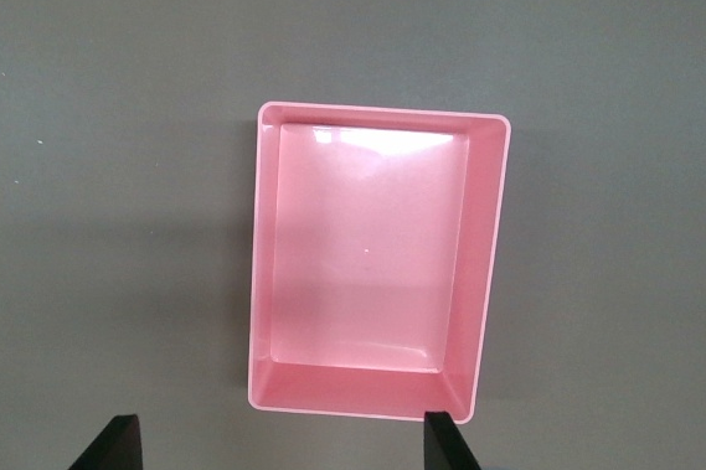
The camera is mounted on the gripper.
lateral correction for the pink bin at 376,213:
Right
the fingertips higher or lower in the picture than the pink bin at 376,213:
Lower
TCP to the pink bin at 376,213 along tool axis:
41.4 centimeters
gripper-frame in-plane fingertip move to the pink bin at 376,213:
Right by 8.8 centimeters; up by 5.0 centimeters
